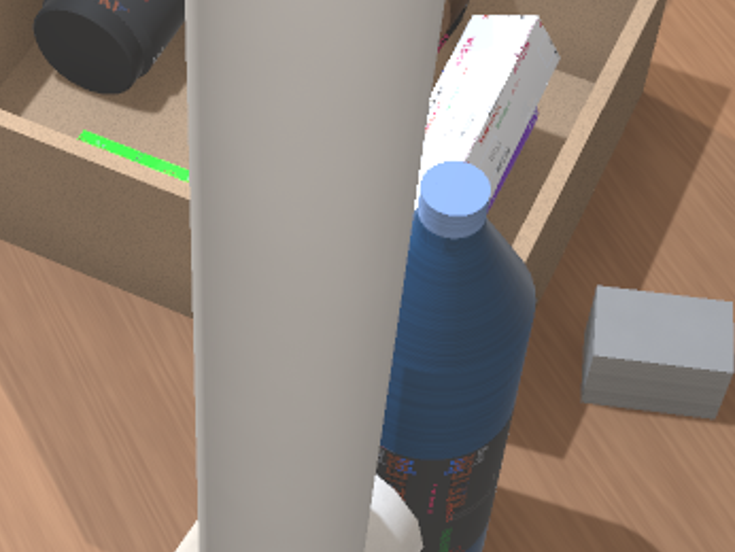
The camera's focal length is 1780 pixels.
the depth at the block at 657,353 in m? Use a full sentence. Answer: Relative to the camera, the block at 657,353 sits at a depth of 1.030 meters.
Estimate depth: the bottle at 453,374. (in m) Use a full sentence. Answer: The bottle at 453,374 appears at a camera distance of 0.800 meters.
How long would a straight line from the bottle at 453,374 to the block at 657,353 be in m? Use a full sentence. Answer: Between the bottle at 453,374 and the block at 657,353, the distance is 0.263 meters.
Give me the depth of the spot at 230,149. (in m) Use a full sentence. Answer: The camera depth at the spot at 230,149 is 0.517 meters.
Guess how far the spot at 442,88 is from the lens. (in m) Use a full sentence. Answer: The camera depth at the spot at 442,88 is 1.075 meters.
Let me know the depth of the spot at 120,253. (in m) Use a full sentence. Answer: From the viewpoint of this photo, the spot at 120,253 is 1.068 meters away.
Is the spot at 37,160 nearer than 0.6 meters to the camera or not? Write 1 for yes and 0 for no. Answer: 0
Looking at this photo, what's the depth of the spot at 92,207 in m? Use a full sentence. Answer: The distance between the lens and the spot at 92,207 is 1.042 meters.
